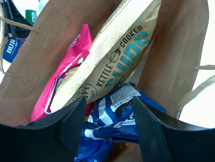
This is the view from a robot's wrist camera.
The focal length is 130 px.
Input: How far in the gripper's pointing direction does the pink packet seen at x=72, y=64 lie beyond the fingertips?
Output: 3.4 in.
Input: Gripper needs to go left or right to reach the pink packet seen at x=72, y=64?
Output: Left.
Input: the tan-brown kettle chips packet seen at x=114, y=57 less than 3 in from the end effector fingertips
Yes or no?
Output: Yes.
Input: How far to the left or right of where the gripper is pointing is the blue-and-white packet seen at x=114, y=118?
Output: Right by 0.3 in.
